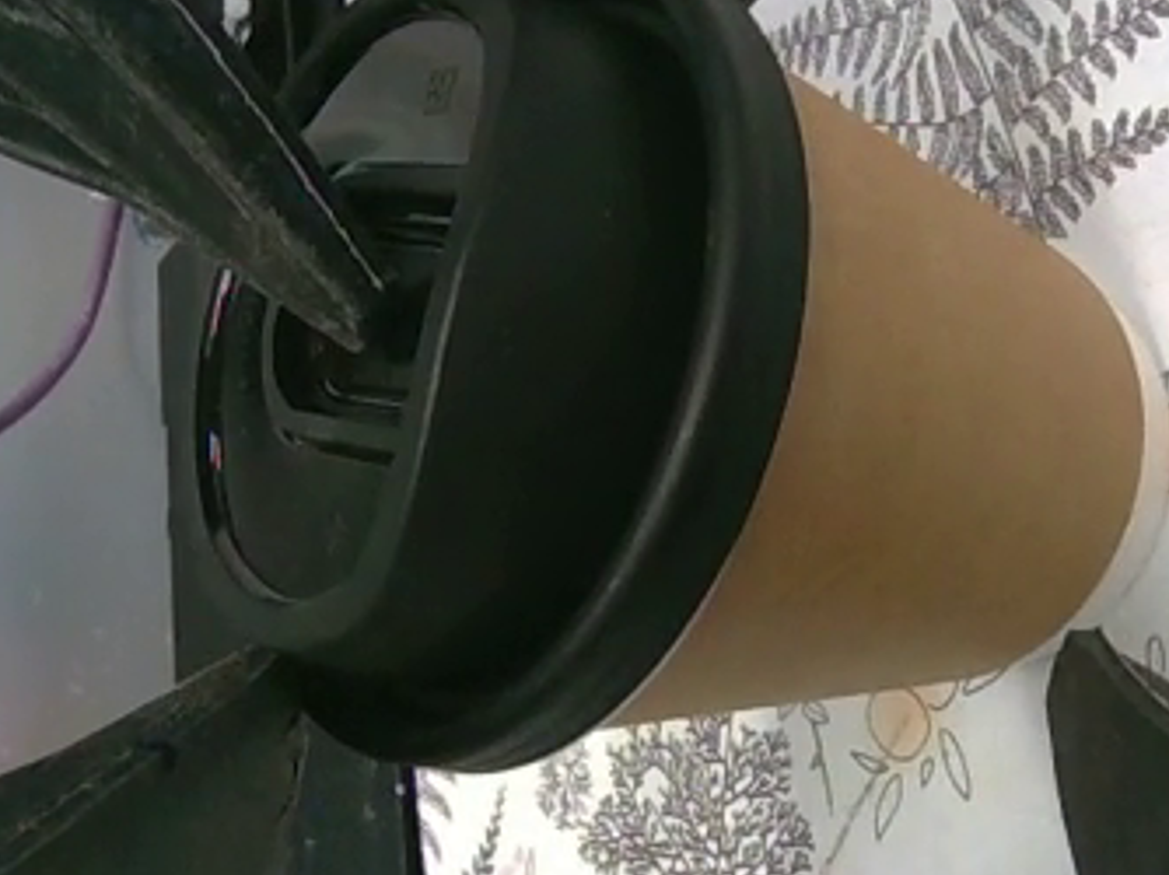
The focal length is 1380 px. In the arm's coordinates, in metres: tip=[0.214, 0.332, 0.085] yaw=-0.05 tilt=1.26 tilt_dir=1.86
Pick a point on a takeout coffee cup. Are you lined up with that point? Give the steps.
Takeout coffee cup: pixel (726, 414)
Going straight down, the gripper lands at: (678, 675)
Offset right in the image ≈ 0.033 m
Offset up in the image ≈ 0.017 m
Image right, in the arm's axes = (cos(yaw), sin(yaw)) = (cos(-0.05), sin(-0.05)) = (0.999, -0.050)
Image up, in the arm's axes = (-sin(yaw), cos(yaw)) = (0.050, 0.999)
Move = offset right × image right + offset up × image up = 0.033 × (0.999, -0.050) + 0.017 × (0.050, 0.999) = (0.034, 0.015) m
Target = tip + move = (0.214, 0.332) + (0.034, 0.015) = (0.248, 0.347) m
Distance to move = √(0.034² + 0.015²) = 0.037 m
Lined up (within 0.02 m)? 0.037 ≥ 0.02, so no
